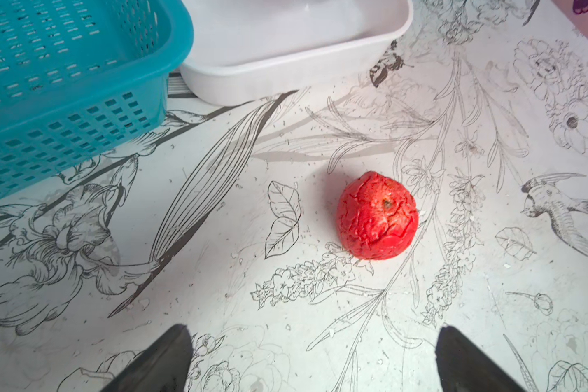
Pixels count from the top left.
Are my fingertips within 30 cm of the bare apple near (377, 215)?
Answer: yes
